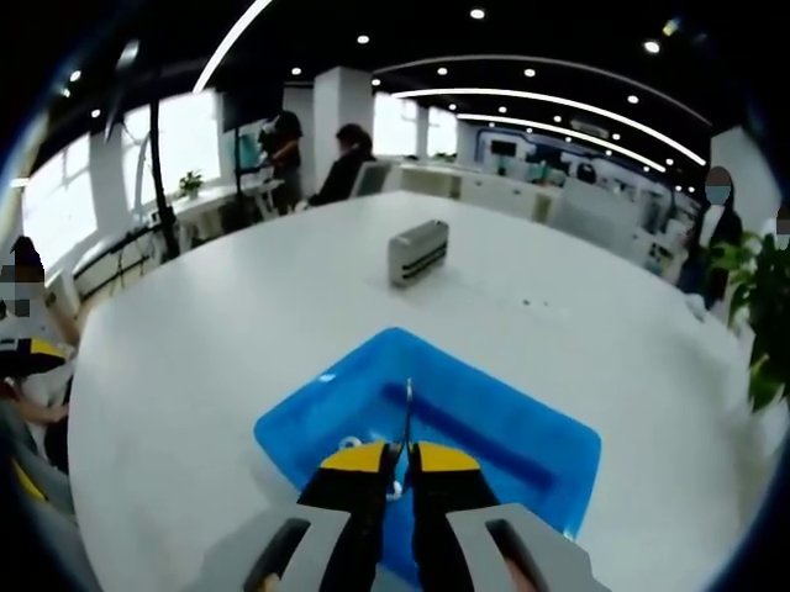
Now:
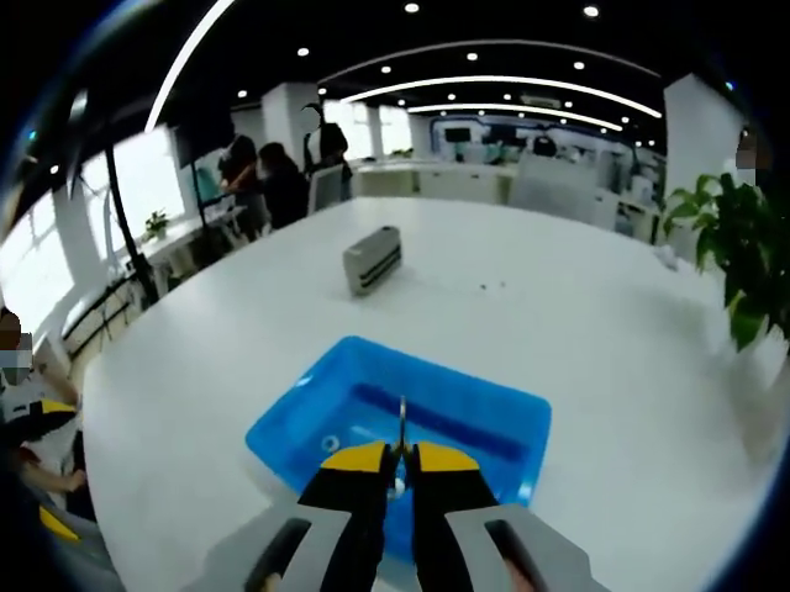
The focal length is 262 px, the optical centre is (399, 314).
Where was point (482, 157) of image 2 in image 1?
[523, 174]
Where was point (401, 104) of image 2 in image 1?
[452, 108]
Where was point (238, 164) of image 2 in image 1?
[281, 139]
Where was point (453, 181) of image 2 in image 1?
[493, 193]
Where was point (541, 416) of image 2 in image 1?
[590, 451]
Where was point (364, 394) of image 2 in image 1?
[397, 396]
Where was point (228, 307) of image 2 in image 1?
[253, 275]
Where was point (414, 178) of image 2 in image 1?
[454, 183]
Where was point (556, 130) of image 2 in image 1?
[600, 160]
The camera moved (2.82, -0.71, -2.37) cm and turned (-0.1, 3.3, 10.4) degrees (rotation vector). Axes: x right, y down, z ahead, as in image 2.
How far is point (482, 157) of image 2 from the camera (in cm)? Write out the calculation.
In image 1: (523, 174)
Lens distortion: too large to triangulate
Estimated depth ≈ 400.4 cm
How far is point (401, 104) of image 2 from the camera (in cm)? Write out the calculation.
In image 1: (452, 108)
Lens distortion: too large to triangulate
Estimated depth ≈ 428.5 cm
